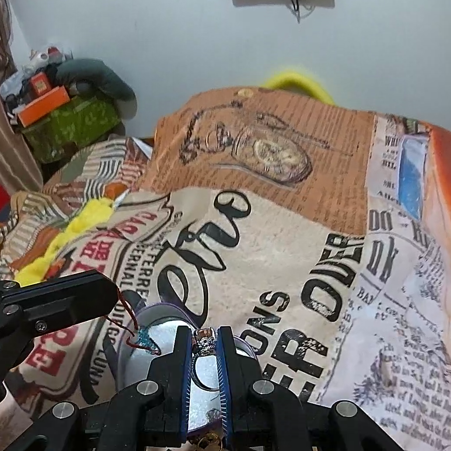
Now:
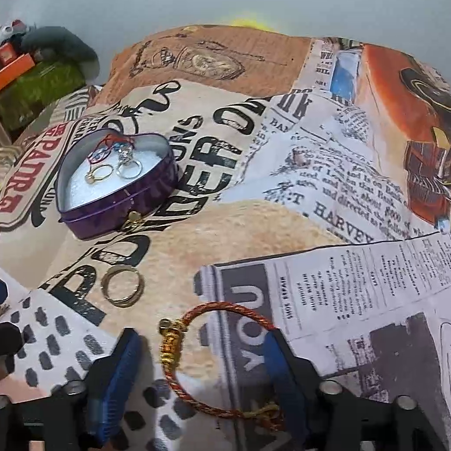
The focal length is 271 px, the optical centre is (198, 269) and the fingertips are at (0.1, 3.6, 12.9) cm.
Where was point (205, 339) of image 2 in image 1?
out of view
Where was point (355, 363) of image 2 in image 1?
out of view
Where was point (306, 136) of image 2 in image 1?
[388, 308]
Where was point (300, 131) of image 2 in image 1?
[384, 300]
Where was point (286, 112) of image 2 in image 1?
[373, 276]
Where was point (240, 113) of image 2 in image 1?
[330, 290]
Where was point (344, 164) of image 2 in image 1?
[424, 372]
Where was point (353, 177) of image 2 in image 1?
[428, 389]
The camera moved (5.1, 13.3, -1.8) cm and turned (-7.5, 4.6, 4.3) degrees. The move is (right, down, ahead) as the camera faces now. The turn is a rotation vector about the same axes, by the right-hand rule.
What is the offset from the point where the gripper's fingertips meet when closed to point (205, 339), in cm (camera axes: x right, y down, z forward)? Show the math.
Match in image 1: out of view, so can't triangulate
Estimated depth ≈ 12.0 cm
Right of the camera = (x − centre x) × depth / focal length = (205 − 198) × 12.0 / 271 = 0.3 cm
Down from the camera = (y − centre y) × depth / focal length = (339 − 269) × 12.0 / 271 = 3.1 cm
Offset = (right, down, depth) − fingertips = (0.3, 3.1, 12.0) − (0.1, 3.6, 12.9) = (0.2, -0.5, -0.9) cm
Between the fingers? yes
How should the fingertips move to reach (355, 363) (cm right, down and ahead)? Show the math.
Match in image 1: out of view, so can't triangulate
Estimated depth ≈ 11.5 cm
Right of the camera ≈ 8.0 cm
Down from the camera ≈ 4.8 cm
Offset = (right, down, depth) − fingertips = (8.0, 4.8, 11.5) − (0.1, 3.6, 12.9) = (7.9, 1.2, -1.4) cm
Between the fingers? no
